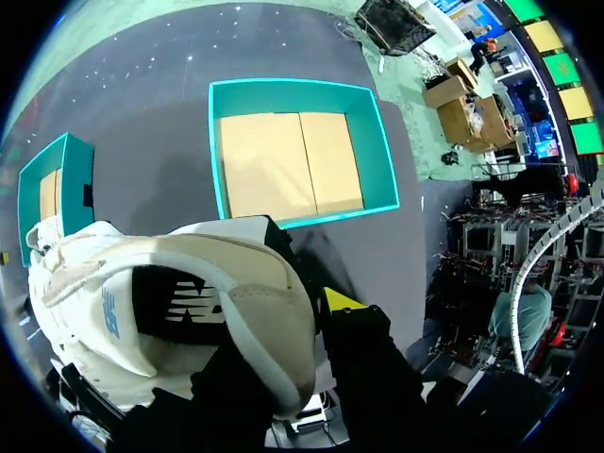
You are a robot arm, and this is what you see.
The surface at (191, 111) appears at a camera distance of 1.3 ft.
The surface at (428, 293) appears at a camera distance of 5.7 ft.
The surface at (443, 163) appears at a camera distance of 6.1 ft.
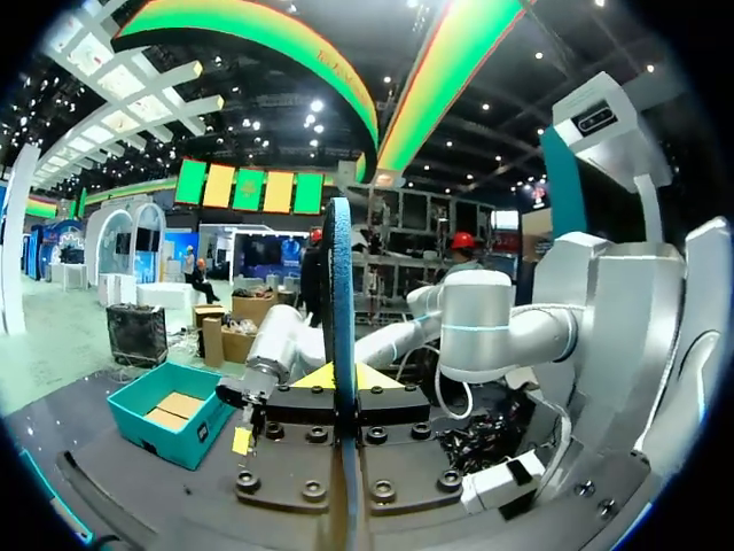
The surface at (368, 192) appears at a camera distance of 7.7 ft.
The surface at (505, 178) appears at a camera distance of 20.6 ft.
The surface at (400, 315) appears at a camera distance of 8.4 ft.
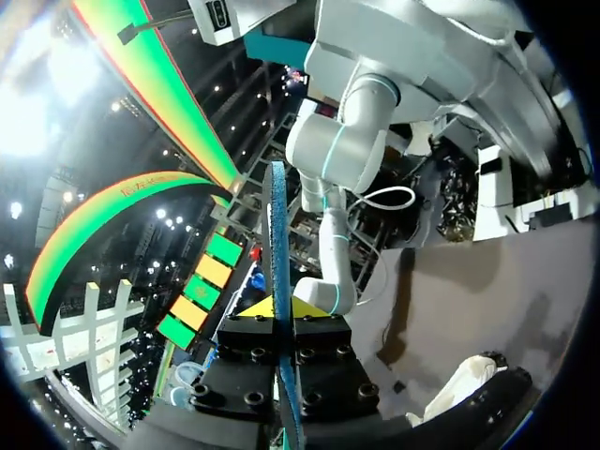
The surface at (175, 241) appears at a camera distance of 19.5 ft.
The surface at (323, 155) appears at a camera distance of 1.1 ft.
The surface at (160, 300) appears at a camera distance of 19.2 ft.
